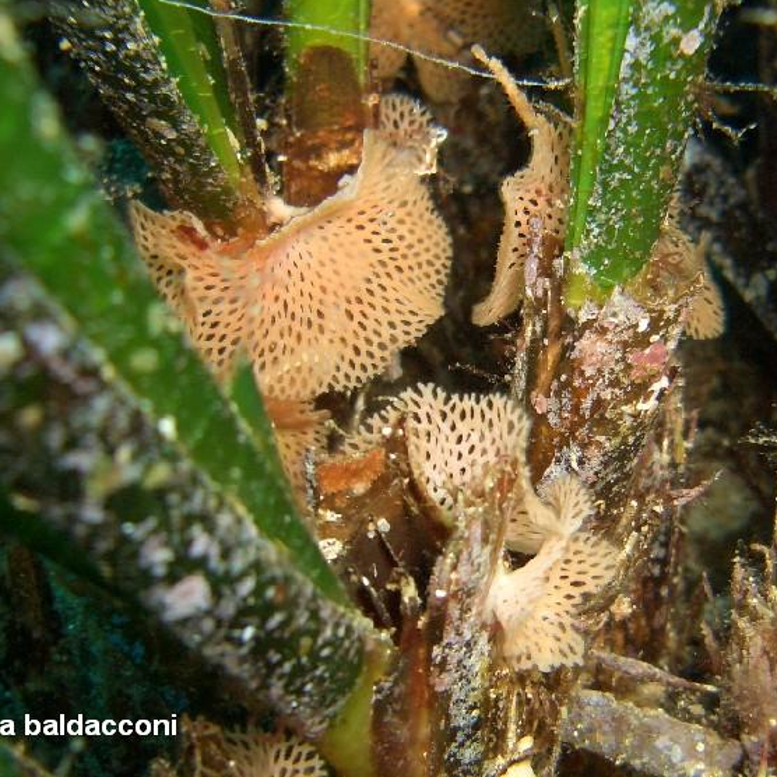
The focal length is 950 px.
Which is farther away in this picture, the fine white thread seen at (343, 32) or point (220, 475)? the fine white thread seen at (343, 32)
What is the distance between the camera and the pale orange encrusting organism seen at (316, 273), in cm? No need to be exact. 9 cm
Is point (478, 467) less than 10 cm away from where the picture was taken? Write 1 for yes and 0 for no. 1
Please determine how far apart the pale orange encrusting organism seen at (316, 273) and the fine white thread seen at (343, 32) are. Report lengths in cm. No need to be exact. 2 cm
